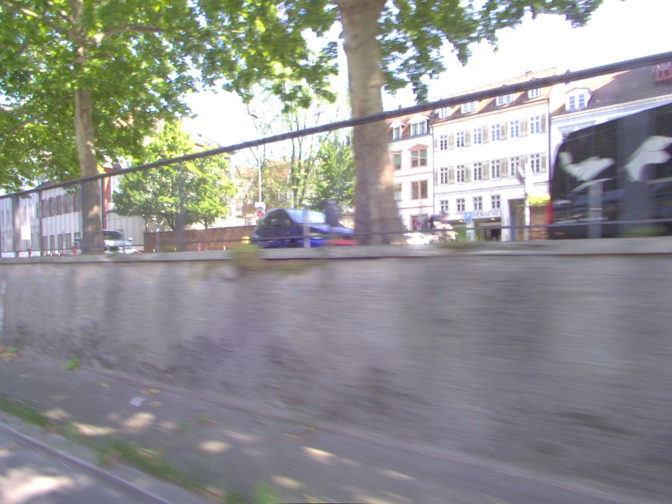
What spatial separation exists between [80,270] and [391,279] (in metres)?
4.31

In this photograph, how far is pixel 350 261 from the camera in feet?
10.6

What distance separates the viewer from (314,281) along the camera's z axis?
3.38m

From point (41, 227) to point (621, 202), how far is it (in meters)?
9.80

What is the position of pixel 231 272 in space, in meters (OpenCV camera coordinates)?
(-0.99, 0.19, 3.85)

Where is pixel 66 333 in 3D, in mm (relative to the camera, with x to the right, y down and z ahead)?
(-3572, 1034, 5316)

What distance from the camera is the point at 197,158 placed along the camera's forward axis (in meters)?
4.26

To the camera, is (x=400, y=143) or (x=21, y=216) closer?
(x=400, y=143)

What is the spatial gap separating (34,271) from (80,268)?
1261 millimetres

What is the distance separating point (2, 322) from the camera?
6335 millimetres

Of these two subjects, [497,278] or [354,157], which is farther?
[354,157]

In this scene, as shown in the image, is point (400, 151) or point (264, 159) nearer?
point (400, 151)

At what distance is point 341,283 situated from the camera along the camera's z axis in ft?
10.7

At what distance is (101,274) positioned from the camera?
4.97m

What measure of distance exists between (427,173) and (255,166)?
143 ft

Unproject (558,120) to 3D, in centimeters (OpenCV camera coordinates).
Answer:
(139, -79, 265)

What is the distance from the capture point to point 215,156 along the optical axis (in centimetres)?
411

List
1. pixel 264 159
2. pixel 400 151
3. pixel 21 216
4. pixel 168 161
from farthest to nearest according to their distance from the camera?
pixel 21 216 → pixel 168 161 → pixel 264 159 → pixel 400 151

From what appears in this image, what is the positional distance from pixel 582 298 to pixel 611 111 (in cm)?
108

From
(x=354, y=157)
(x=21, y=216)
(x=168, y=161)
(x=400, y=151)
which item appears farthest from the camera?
(x=21, y=216)

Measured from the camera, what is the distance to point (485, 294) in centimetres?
273

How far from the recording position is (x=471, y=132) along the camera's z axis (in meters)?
2.88

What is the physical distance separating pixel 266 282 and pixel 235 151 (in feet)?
4.37
